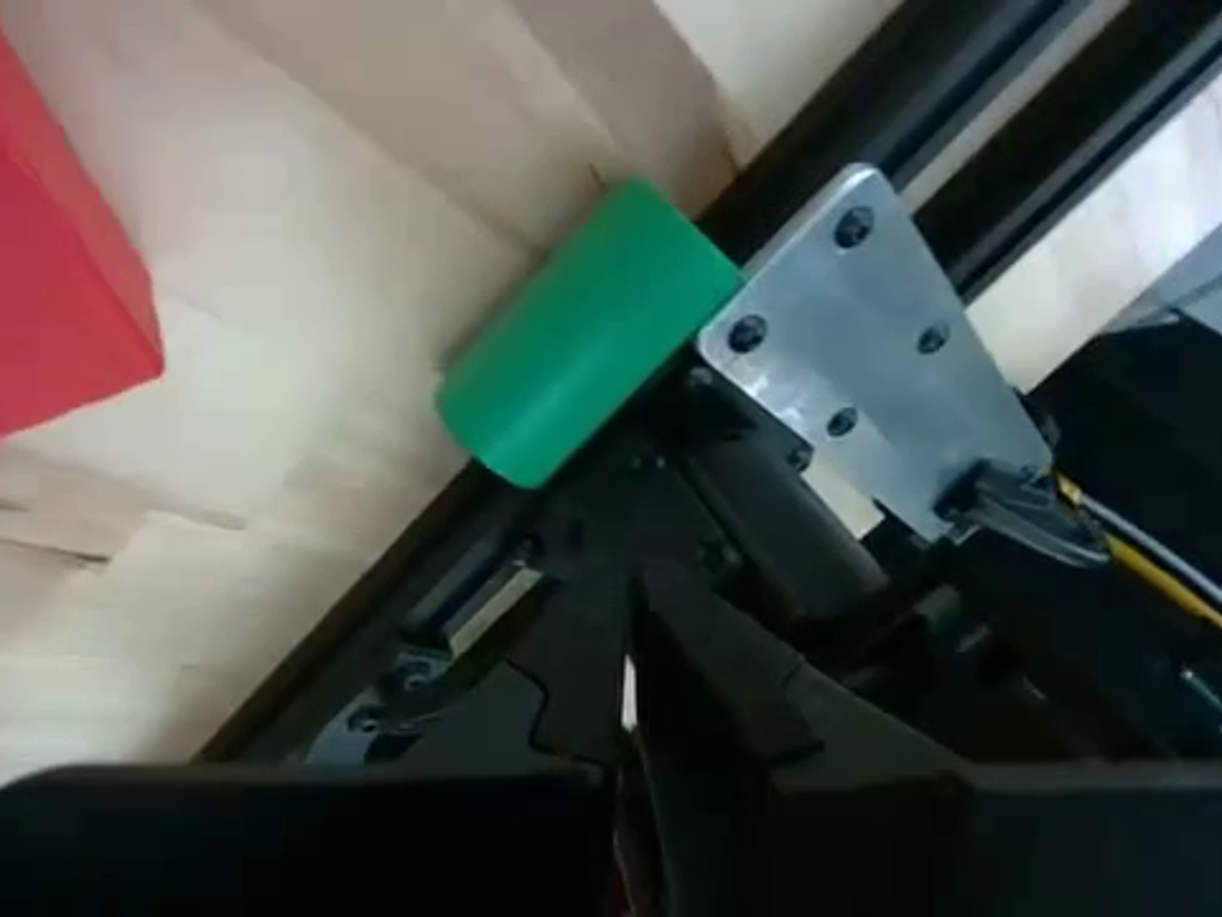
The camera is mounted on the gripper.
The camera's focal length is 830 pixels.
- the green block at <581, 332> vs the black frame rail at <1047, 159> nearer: The green block.
